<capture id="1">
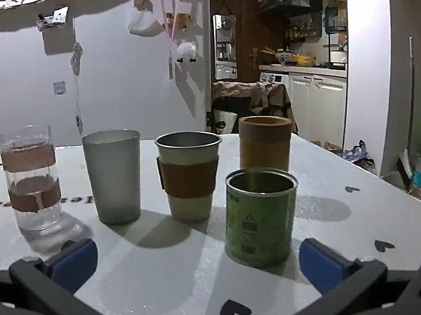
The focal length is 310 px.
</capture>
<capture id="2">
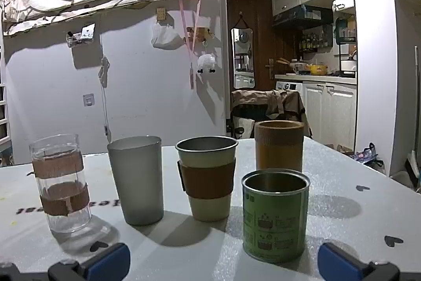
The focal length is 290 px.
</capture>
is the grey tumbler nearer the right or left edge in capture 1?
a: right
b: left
b

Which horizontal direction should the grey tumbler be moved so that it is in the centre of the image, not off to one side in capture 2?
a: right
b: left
a

